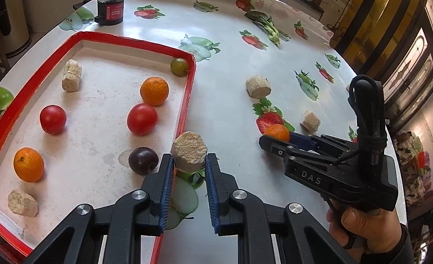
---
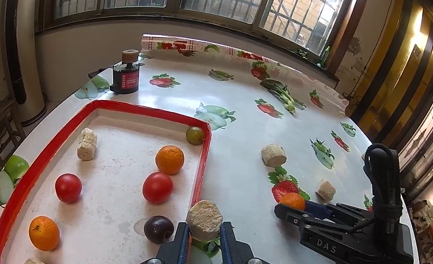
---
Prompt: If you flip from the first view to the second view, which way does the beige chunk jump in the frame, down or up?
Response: down

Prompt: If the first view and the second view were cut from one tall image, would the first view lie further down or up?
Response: down

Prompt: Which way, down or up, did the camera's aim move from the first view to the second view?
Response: up

